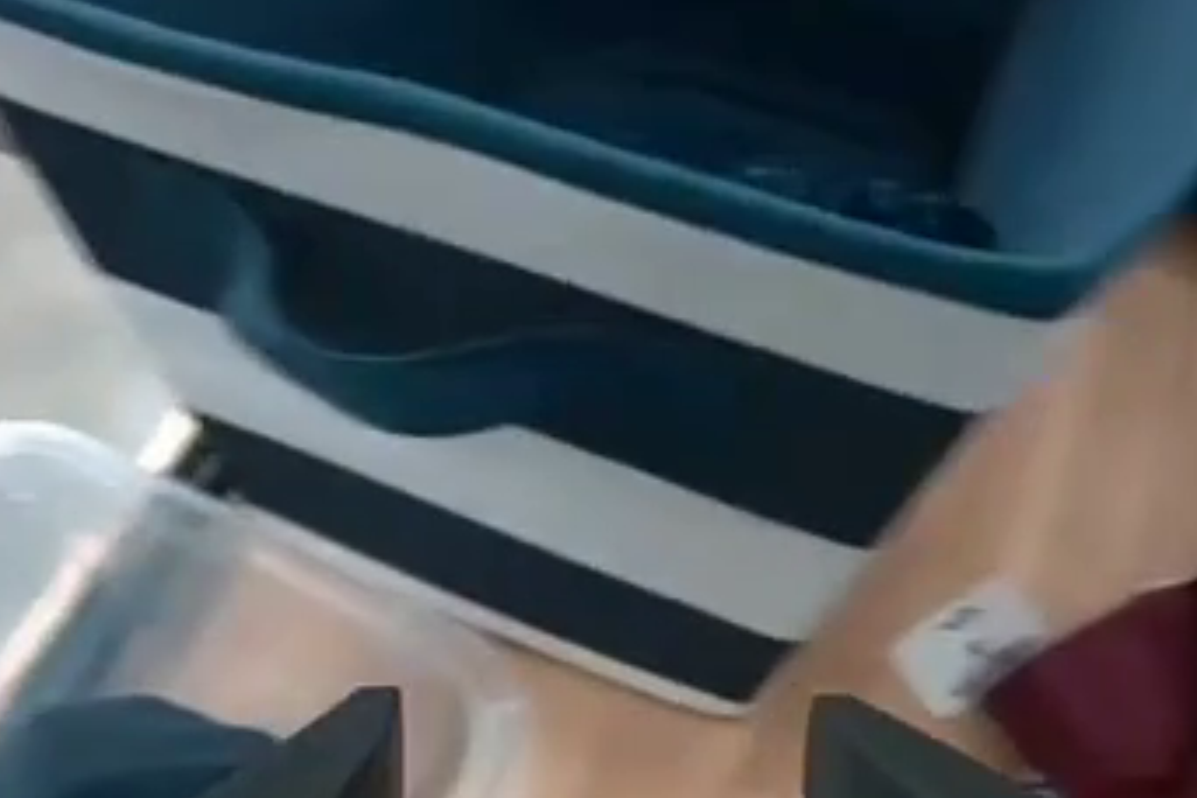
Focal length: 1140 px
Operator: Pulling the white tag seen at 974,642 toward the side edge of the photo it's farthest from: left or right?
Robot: Left.
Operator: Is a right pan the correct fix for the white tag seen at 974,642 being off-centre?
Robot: Yes.
